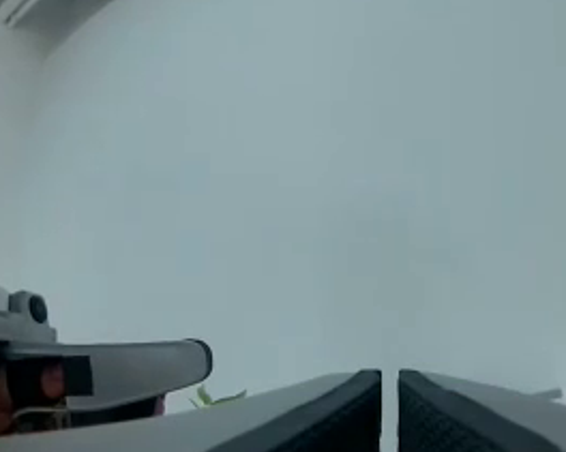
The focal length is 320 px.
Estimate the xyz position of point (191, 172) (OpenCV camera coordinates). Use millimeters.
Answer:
(-263, -149, 952)

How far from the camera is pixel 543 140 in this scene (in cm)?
49.1

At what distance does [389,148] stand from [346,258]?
25.6cm

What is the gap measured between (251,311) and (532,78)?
2.754ft

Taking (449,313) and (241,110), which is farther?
(241,110)

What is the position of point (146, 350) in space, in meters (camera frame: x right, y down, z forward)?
(-0.071, 0.062, 0.166)

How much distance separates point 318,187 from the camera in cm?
73.8

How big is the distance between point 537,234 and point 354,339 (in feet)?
1.411

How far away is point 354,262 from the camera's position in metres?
0.674

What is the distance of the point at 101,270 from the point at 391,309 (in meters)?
0.987

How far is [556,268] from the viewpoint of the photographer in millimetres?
461

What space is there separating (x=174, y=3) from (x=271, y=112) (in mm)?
798

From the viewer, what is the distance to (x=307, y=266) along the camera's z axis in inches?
28.72

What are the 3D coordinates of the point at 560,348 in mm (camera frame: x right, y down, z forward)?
(497, 246, 441)

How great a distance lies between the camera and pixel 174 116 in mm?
1030

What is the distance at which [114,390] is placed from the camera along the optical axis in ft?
0.506

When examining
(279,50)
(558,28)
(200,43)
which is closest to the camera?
(558,28)

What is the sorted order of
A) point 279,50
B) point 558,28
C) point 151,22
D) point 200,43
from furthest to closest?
point 151,22
point 200,43
point 279,50
point 558,28

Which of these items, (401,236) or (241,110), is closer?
(401,236)

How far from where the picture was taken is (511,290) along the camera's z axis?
504 mm

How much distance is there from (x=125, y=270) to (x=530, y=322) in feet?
3.674

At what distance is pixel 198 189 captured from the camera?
0.929 meters

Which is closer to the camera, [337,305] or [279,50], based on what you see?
[337,305]
